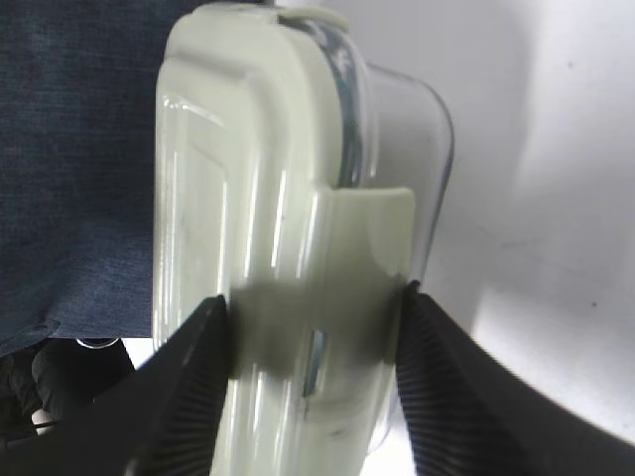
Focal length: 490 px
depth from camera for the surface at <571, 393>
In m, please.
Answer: 0.117
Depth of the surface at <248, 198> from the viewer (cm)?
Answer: 10.6
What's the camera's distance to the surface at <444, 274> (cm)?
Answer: 14.8
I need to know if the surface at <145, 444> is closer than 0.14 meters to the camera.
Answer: yes
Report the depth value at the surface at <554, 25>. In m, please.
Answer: 0.114
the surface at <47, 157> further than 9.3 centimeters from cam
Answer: yes
